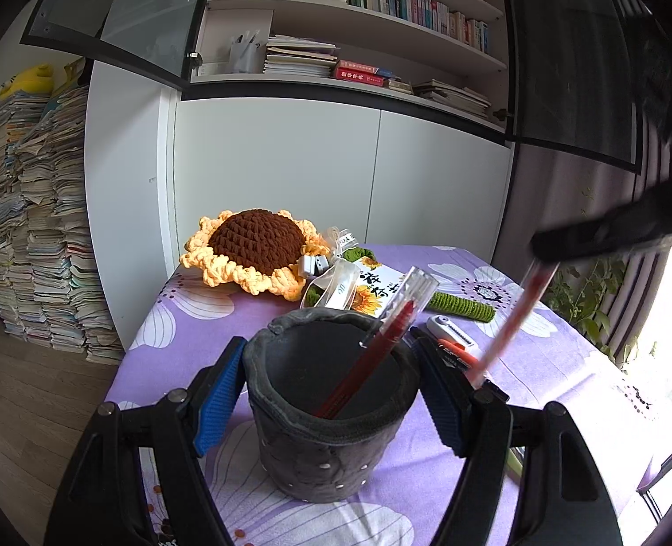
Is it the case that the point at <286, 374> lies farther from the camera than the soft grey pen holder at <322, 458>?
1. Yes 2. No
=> 1
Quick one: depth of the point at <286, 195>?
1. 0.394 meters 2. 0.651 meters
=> 2
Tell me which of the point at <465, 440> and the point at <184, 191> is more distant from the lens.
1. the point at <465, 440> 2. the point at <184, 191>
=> 2
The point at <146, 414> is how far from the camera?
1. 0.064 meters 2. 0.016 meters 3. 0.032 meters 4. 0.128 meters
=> 1
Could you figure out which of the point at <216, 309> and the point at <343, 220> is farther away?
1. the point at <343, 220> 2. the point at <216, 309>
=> 1
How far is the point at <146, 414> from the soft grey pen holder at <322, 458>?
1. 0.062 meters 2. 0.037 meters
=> 1
